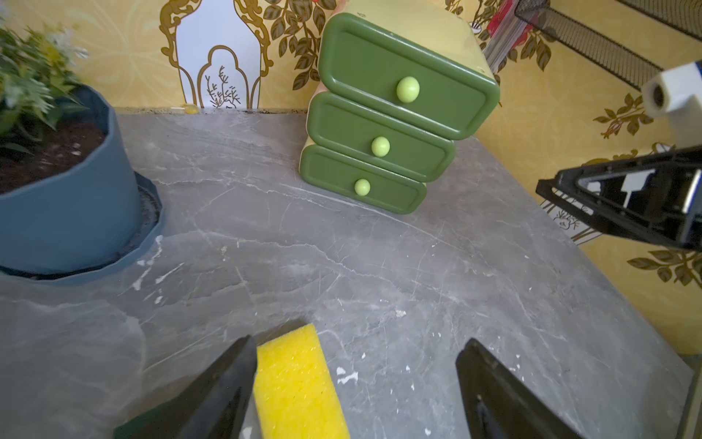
A tray lid slides in from the camera's right side. Which is hidden last: the sponge or the round light green knob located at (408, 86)?
=> The sponge.
If the arm must approach the round light green knob from the side without crossing over the sponge in the image, should it come from the left or right?
=> Right.
Measuring distance in pixels from the image's bottom edge, which of the sponge or the round light green knob is closer?
=> The sponge.
